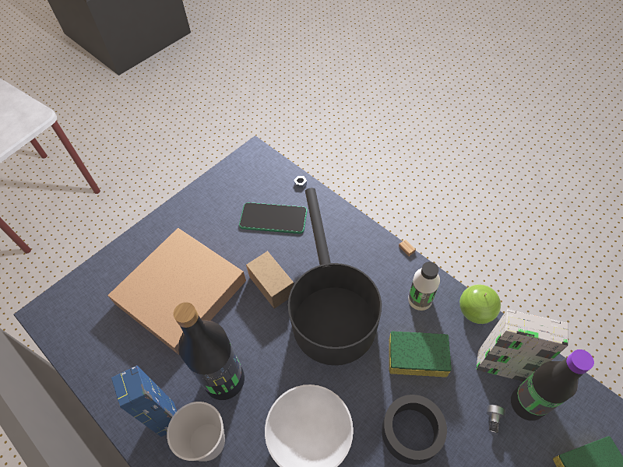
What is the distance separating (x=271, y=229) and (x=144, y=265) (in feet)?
0.906

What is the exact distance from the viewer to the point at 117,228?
2134mm

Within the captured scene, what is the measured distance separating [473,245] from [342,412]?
1343 mm

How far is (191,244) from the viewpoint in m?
1.047

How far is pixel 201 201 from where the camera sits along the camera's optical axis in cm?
116.0

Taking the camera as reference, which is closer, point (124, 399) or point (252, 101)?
point (124, 399)

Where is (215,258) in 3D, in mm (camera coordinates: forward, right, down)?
(1026, -198, 51)

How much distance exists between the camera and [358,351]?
2.953 ft

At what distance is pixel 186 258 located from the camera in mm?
1029

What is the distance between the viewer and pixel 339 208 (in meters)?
1.136

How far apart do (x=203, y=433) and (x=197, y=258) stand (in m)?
0.342

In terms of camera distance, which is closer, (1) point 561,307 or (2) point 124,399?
(2) point 124,399

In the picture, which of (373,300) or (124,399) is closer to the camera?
(124,399)

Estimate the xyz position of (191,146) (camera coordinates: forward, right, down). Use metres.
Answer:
(2.382, -0.576, -0.416)

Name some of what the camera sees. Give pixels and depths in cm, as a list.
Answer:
- bottle [424,286]: 91.4 cm
- box [144,399]: 72.4 cm
- cup [196,432]: 87.4 cm

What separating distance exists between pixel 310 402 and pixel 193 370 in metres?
0.226

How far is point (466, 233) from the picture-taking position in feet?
6.752

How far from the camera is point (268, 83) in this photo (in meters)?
2.612
